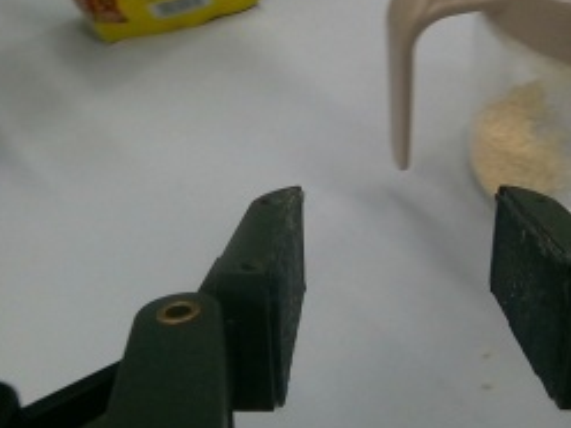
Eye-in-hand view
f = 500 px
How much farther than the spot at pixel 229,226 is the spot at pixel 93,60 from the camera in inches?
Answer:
3.8
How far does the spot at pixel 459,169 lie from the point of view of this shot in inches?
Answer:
7.9
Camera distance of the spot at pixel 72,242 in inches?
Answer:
9.2
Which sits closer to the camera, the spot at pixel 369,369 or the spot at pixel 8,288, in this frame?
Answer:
spot at pixel 369,369
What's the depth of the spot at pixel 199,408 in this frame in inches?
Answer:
2.2
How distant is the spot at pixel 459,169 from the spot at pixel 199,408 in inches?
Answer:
6.7
